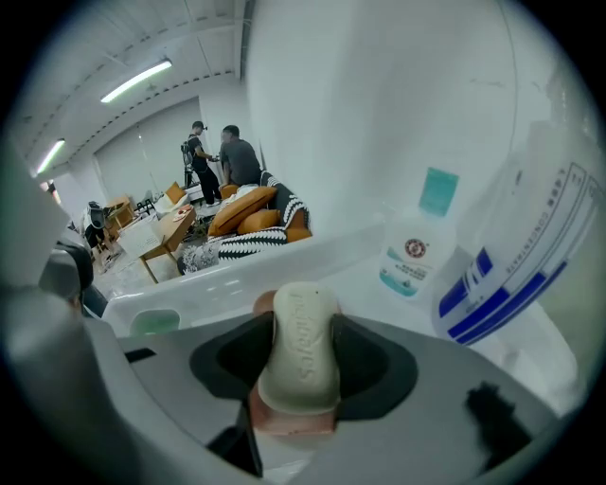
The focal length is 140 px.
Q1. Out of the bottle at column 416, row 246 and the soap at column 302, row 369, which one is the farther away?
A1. Farther: the bottle

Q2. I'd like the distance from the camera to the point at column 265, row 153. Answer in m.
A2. That's 1.440 metres.

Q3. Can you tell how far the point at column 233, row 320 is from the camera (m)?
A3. About 0.130 metres from the camera.

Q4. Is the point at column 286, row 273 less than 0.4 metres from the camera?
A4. yes

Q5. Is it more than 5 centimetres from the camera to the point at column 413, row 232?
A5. yes

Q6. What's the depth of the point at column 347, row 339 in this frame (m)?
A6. It's roughly 0.073 metres from the lens.

